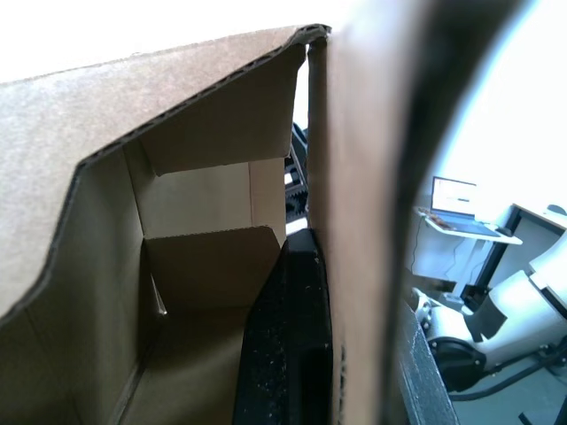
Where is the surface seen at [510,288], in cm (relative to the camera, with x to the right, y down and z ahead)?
(23.1, 7.7, 35.0)

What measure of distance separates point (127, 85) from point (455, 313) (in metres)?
0.381

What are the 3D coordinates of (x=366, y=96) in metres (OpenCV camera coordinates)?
(0.014, -0.019, 0.058)

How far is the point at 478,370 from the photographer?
0.324 m

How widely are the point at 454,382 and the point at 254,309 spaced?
1.109 ft

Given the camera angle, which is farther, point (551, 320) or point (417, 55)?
point (551, 320)

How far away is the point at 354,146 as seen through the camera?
0.204 feet

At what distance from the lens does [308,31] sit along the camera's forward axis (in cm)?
6.6

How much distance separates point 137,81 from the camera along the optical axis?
0.052 meters

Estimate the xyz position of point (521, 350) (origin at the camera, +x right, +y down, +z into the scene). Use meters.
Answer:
(0.223, 0.130, 0.323)

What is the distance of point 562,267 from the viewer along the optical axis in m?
0.330

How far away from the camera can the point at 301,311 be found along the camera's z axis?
6.4cm

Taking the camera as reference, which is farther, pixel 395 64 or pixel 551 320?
pixel 551 320

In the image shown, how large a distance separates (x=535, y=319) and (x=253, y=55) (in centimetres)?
38.1

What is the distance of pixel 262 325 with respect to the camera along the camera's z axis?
6.3 centimetres

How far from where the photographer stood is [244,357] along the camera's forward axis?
2.36 inches

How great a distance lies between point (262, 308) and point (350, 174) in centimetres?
3.0

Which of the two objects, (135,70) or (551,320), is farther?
(551,320)

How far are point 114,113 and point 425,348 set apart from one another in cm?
6.6

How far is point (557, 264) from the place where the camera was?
0.335m
